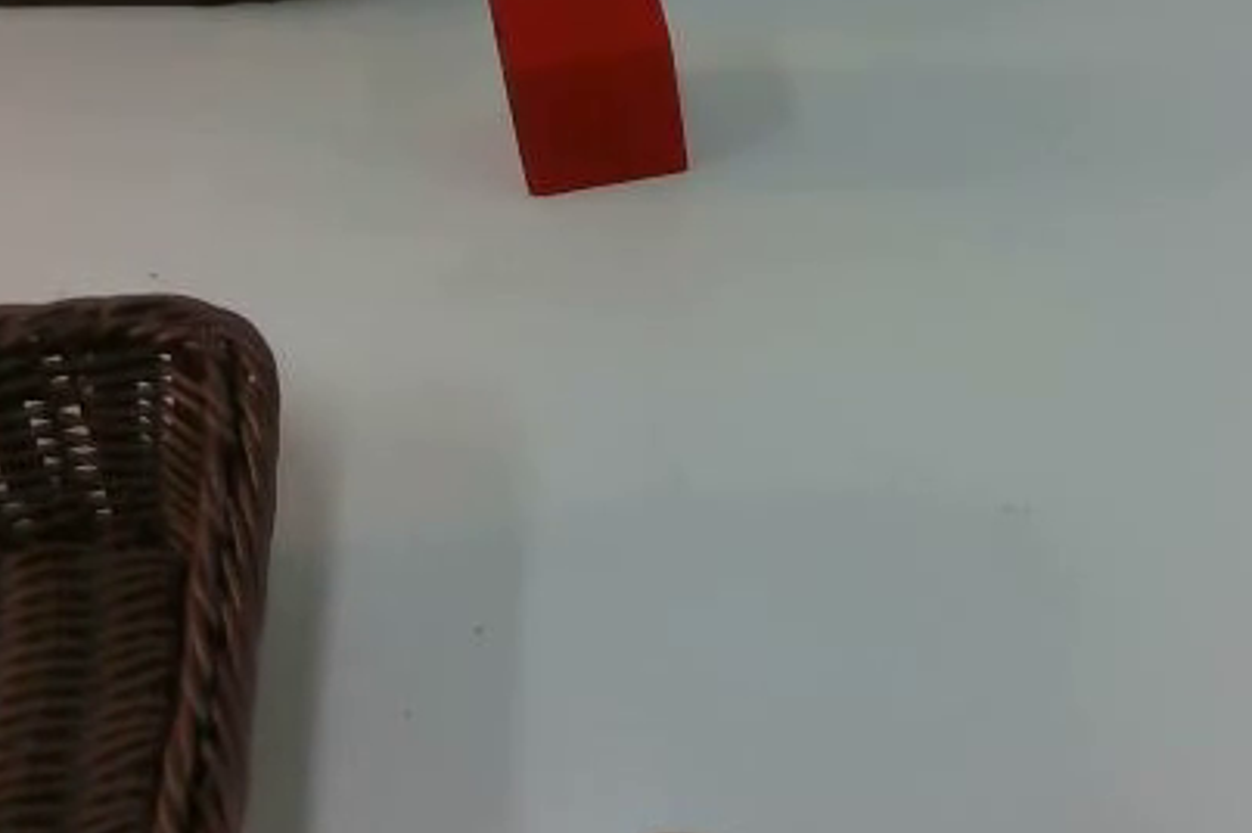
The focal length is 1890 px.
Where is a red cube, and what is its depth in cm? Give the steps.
Pixel: (579, 23)
Edge pixels: (508, 87), (672, 54)
Size in pixels = √((672 - 508)² + (87 - 54)²) = 167 px
Physical size ≈ 4.7 cm
Distance = focal length × physical size / size in pixels = 1890 × 4.7 / 167 = 53.2 cm
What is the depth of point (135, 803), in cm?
42.8
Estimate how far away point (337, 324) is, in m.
0.537
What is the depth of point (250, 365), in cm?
44.2
